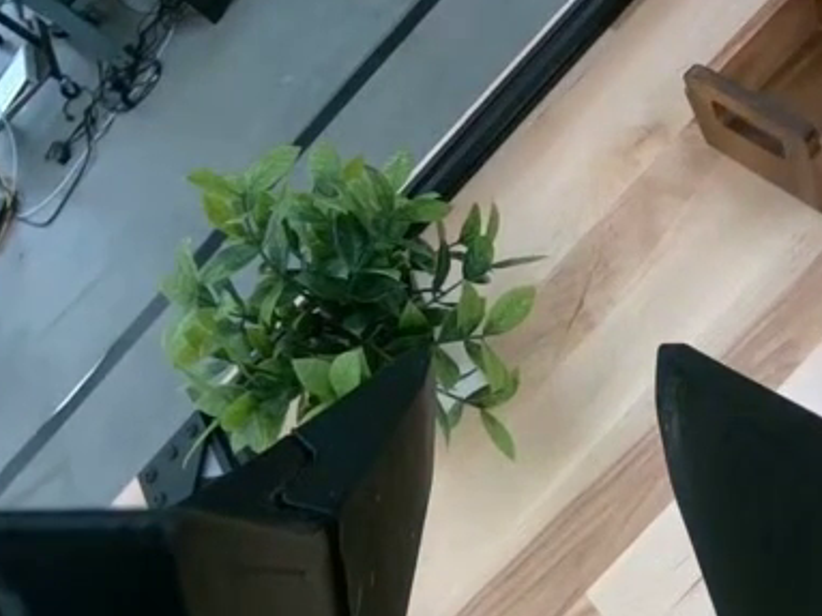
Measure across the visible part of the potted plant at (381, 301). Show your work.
Actual span ≈ 15.6 cm
Edges: (168, 296), (530, 305)
Span in pixels = √((530 − 168)² + (305 − 296)²) = 362 px
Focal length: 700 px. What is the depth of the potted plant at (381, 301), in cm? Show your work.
Distance = focal length × actual span ÷ span in pixels = 700 × 15.6 ÷ 362 = 30.2 cm
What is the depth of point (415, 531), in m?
0.09
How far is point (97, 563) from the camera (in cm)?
3.5
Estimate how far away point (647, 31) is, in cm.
42.9
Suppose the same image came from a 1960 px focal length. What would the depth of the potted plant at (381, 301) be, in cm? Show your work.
Distance = focal length × actual span ÷ span in pixels = 1960 × 15.6 ÷ 362 = 84.5 cm
